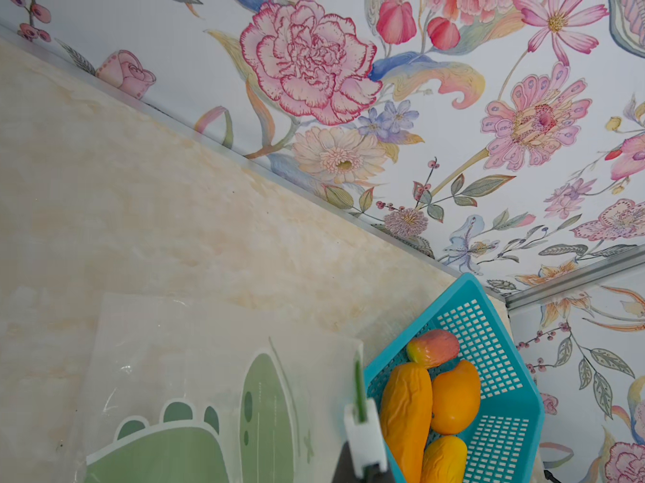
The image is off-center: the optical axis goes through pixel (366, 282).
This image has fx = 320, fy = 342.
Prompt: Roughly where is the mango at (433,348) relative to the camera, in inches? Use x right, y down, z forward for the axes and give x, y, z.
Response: 4.3, 4.0, 19.8

